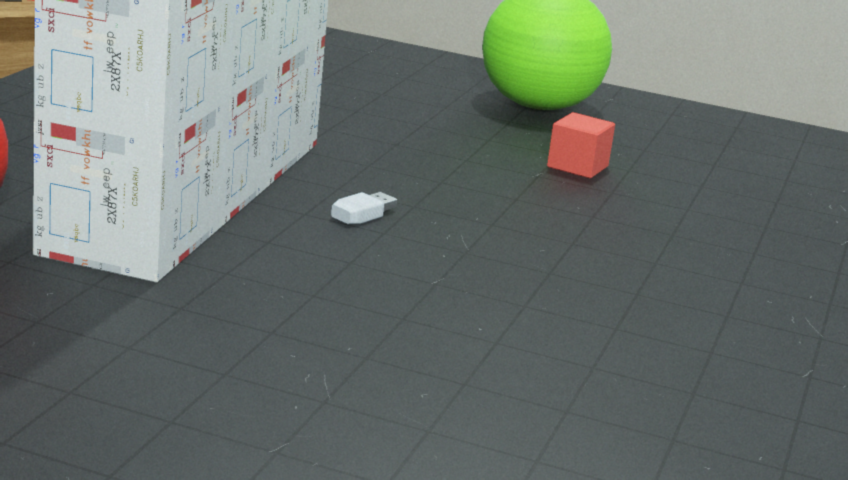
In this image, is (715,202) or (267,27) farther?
(715,202)

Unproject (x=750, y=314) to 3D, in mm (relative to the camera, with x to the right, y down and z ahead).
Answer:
(149, 34, 682)

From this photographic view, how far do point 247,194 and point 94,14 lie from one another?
0.502 ft

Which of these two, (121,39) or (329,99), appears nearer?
(121,39)

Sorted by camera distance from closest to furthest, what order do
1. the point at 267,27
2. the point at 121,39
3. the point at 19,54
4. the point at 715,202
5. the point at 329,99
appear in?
the point at 121,39, the point at 267,27, the point at 715,202, the point at 329,99, the point at 19,54

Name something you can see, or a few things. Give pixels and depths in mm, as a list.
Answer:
- cube (581, 145): 826 mm

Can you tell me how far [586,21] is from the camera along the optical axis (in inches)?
35.54

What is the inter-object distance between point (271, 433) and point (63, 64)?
0.190 metres

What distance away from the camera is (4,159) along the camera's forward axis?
666mm

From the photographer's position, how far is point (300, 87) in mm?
784

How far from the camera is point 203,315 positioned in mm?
622

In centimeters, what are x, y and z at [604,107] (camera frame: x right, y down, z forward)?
(11.6, -8.5, 95.9)

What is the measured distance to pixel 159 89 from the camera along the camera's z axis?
24.11 inches

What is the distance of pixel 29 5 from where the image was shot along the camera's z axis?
217.0 cm

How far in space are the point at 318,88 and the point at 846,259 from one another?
0.293m

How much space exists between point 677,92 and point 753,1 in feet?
0.830

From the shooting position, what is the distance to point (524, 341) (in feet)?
2.071

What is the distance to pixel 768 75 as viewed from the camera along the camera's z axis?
10.344ft
